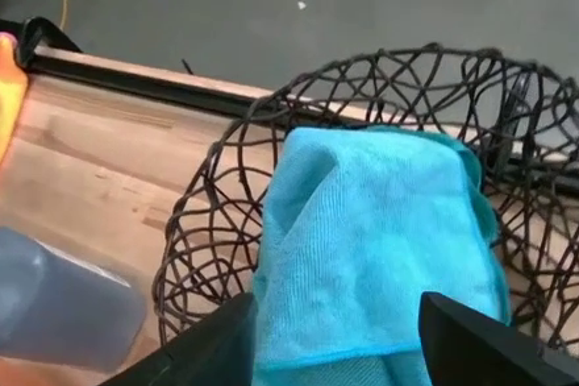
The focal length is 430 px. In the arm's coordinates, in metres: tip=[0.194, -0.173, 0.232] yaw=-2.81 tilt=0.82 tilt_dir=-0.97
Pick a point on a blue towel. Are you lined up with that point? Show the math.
Blue towel: at (380, 219)
Spot straight below the gripper: (394, 375)
Gap right in the picture ≈ 0.001 m
Gap up in the picture ≈ 0.088 m
Picture right, in the arm's axes = (cos(yaw), sin(yaw)) = (cos(-2.81), sin(-2.81)) = (-0.946, -0.326)
Picture up, in the arm's axes = (-sin(yaw), cos(yaw)) = (0.326, -0.946)
Move = gap right × picture right + gap up × picture up = 0.001 × (-0.946, -0.326) + 0.088 × (0.326, -0.946) = (0.028, -0.084) m
Goal = tip + move = (0.194, -0.173) + (0.028, -0.084) = (0.222, -0.257) m
Distance to move = √(0.028² + (-0.084)²) = 0.089 m
Lined up (within 0.02 m)? 0.089 ≥ 0.02, so no
